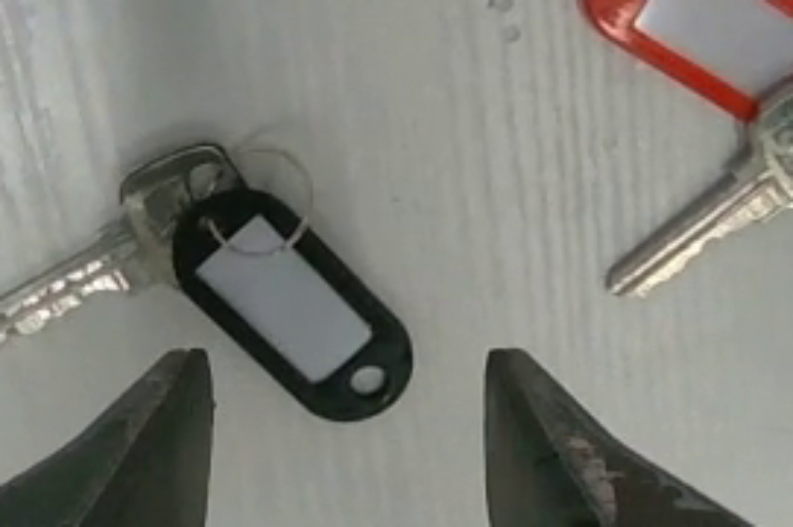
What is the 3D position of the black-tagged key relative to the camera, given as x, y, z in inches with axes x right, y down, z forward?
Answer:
-0.4, 0.5, 7.4
